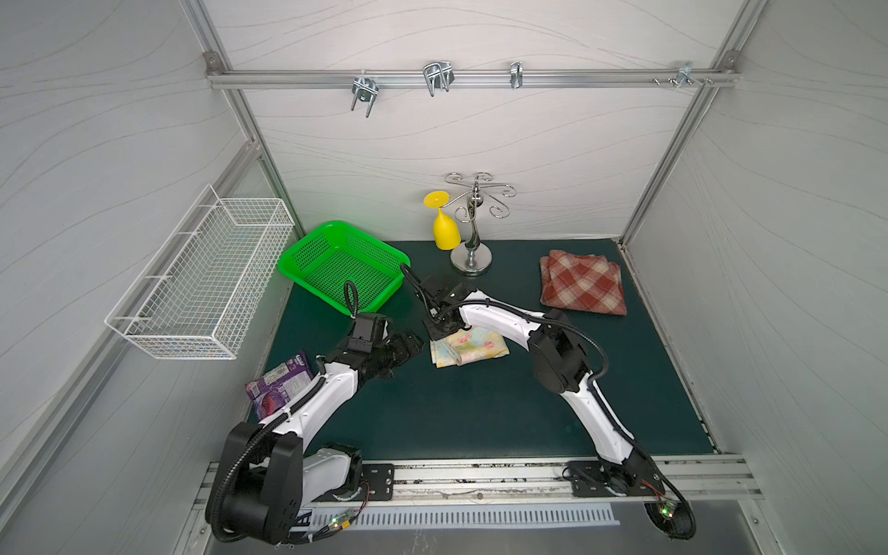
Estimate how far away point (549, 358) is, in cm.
57.0
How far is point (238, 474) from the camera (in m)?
0.41
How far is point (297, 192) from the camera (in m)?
1.10
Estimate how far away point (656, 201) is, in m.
1.12
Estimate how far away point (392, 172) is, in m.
1.04
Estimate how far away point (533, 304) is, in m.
1.06
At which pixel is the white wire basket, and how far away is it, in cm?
(227, 253), 76.9 cm
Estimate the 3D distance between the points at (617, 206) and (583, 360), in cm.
75.3
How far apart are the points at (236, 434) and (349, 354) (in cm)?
23.5
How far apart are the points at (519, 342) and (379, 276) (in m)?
0.65
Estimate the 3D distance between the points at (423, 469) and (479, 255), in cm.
66.7
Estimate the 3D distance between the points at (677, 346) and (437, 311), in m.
0.78
